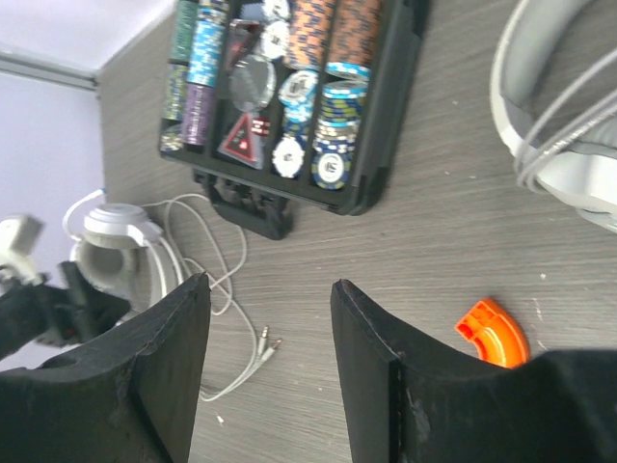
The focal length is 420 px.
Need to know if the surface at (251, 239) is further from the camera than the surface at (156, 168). No.
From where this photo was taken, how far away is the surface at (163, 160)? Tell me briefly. Maybe 25.4 in.
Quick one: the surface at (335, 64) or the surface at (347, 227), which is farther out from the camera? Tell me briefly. The surface at (347, 227) sits farther back.
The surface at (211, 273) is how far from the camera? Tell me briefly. 22.4 in, roughly.
